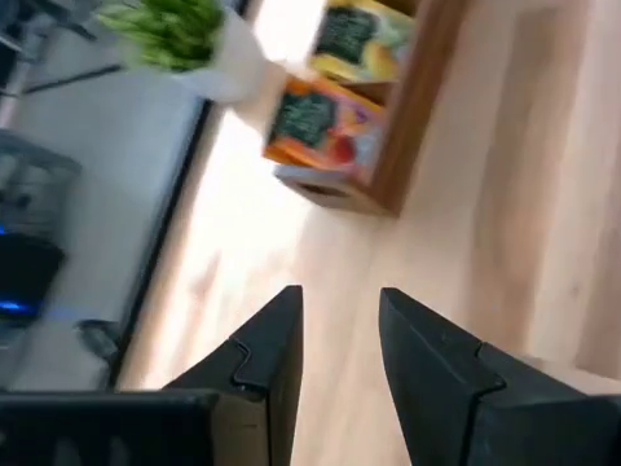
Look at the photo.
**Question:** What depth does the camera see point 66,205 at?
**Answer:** 291.3 centimetres

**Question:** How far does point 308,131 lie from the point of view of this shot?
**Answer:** 29.3 centimetres

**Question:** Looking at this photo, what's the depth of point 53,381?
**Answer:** 228.1 centimetres

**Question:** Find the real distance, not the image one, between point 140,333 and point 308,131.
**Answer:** 29.0 centimetres

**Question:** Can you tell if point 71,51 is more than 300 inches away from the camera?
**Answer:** no

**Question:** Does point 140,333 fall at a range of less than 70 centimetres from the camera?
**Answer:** yes

